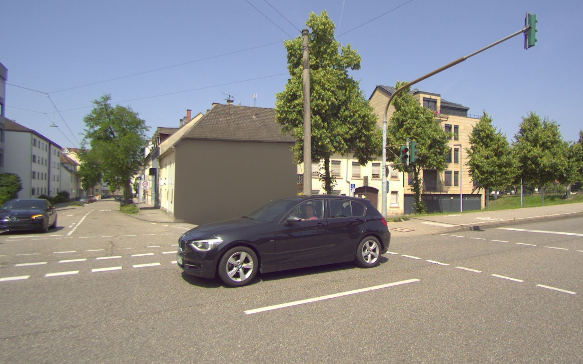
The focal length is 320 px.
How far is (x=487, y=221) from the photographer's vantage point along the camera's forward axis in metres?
13.2

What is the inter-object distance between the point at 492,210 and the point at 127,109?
40036mm

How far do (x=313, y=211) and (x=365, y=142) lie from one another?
43.7 feet

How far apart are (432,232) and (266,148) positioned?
1969cm

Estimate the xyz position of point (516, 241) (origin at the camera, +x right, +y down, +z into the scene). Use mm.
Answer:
(6464, 1640, 8896)

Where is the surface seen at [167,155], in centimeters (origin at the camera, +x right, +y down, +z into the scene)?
(-1386, -288, 3582)

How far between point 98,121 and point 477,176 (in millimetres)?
41053

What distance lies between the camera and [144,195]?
241 ft

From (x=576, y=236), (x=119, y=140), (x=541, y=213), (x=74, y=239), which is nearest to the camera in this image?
(x=576, y=236)

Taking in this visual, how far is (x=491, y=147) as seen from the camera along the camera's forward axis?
23.7 m

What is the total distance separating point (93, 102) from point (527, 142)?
46.3m

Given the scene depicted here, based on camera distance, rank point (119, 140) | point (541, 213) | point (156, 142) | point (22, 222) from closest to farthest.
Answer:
point (22, 222)
point (541, 213)
point (119, 140)
point (156, 142)

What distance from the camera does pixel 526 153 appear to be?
26.1m

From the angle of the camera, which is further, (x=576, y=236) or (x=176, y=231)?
(x=176, y=231)

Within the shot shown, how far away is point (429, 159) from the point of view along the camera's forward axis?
20.7 m

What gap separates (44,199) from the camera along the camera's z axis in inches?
2301

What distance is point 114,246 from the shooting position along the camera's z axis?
991 centimetres

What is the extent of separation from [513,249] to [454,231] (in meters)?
3.58

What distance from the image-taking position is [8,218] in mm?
12945

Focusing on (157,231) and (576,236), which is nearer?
(576,236)

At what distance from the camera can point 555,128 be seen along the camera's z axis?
87.8 feet

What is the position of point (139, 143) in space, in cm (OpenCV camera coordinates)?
(-1885, -460, 3983)

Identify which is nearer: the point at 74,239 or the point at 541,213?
the point at 74,239
